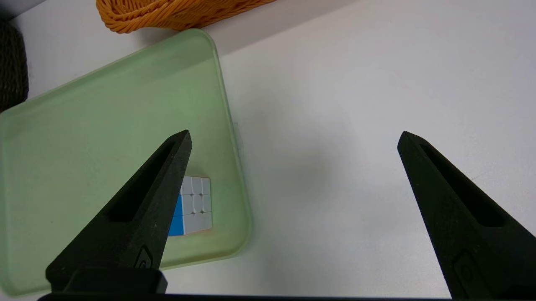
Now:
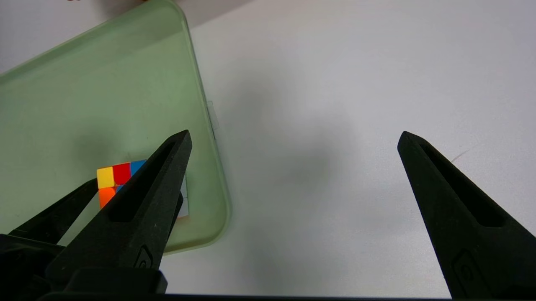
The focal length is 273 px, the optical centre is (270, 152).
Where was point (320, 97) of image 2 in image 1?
[338, 120]
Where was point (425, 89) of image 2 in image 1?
[434, 114]
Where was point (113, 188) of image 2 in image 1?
hidden
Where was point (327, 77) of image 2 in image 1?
[344, 102]
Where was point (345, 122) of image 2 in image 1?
[361, 143]
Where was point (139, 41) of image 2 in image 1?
[171, 66]
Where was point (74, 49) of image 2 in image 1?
[112, 73]
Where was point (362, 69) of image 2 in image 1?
[376, 95]
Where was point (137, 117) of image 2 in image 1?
[168, 135]
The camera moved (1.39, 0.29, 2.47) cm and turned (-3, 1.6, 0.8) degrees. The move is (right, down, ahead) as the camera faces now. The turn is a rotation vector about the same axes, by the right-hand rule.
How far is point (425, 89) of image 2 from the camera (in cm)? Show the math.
Same point in image 1: (434, 114)
Lens distortion: small
Corrected for the turn = (434, 114) rotated by (3, -1.6, -0.8) degrees = (425, 98)
Parallax in y = 98 - 89 = 9 px, too small to triangulate
Depth by eye ~ 23.1 cm
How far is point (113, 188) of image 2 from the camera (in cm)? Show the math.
Same point in image 1: hidden, so can't triangulate
Depth by eye ~ 23.9 cm
